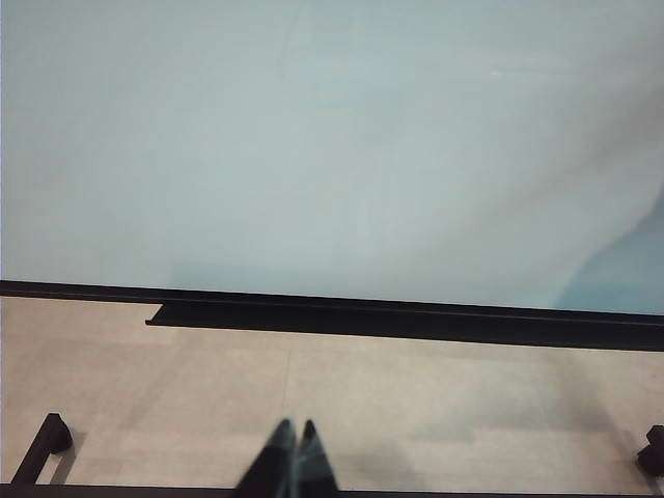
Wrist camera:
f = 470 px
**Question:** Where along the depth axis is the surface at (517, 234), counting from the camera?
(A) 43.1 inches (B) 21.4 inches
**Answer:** B

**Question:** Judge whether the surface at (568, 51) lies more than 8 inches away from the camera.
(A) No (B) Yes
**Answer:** B

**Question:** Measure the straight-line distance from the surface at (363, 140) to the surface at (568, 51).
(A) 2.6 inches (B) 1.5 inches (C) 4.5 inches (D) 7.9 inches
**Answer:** D

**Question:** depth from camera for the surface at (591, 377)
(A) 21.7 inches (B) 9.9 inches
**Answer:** A

